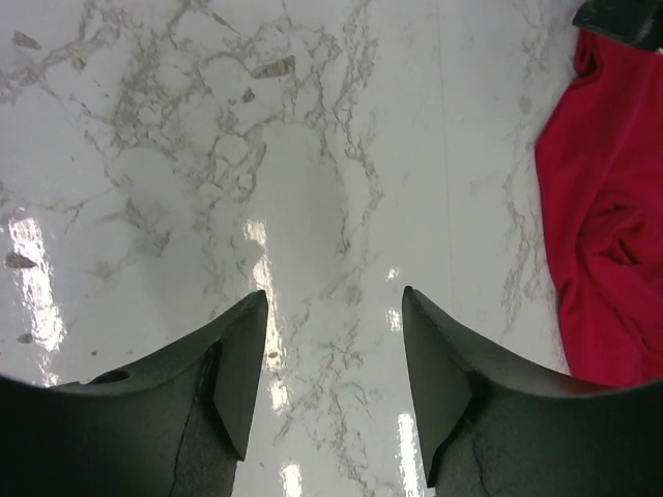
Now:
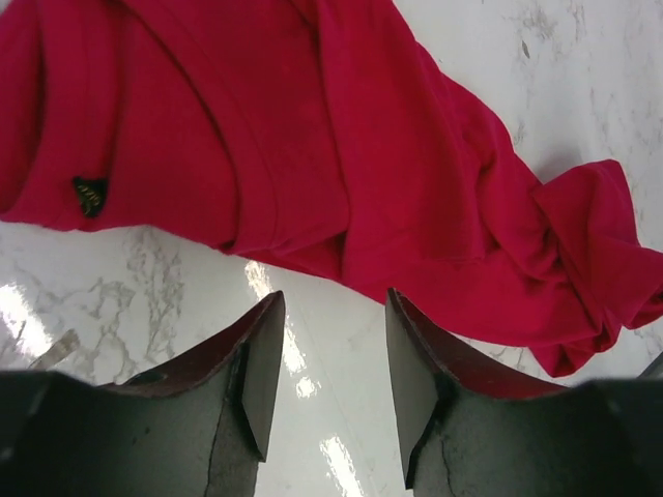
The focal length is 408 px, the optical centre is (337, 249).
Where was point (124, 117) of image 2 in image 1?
out of view
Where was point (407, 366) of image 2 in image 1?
on the gripper
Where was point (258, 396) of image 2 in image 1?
on the gripper
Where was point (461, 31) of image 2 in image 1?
out of view
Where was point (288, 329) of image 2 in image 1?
[432, 146]
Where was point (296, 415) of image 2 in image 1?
[418, 227]
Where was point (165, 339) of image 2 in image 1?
[350, 101]
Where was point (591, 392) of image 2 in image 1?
on the gripper
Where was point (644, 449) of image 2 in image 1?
on the gripper
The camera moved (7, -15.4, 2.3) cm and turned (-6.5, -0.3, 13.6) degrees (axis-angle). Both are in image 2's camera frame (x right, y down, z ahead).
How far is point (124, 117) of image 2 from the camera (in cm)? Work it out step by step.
Same point in image 1: out of view, so can't triangulate
Depth by eye: about 15.9 cm
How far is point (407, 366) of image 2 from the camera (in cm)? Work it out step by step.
Same point in image 1: it moves with the camera, so can't triangulate
Depth by eye: about 10.1 cm
